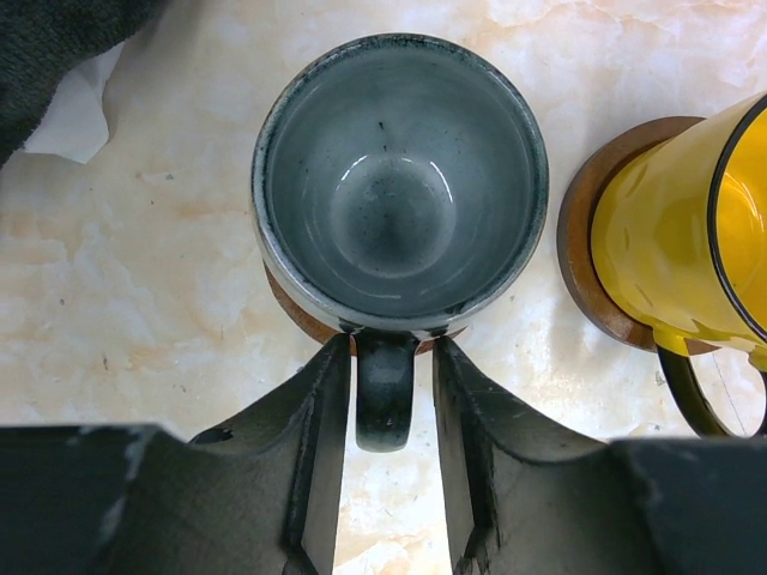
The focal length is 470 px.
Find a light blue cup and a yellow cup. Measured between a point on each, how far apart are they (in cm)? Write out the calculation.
Light blue cup: pixel (400, 170), depth ≈ 15.1 cm
Yellow cup: pixel (680, 218), depth ≈ 14.3 cm
Difference across the image ≈ 8.8 cm
Depth difference = 15.1 - 14.3 = 0.8 cm
Distance = √(difference across the image² + depth difference²) = √(8.8² + 0.8²) = 8.8 cm
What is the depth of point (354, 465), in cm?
22.1
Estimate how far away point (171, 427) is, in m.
0.218
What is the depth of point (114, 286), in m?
0.215
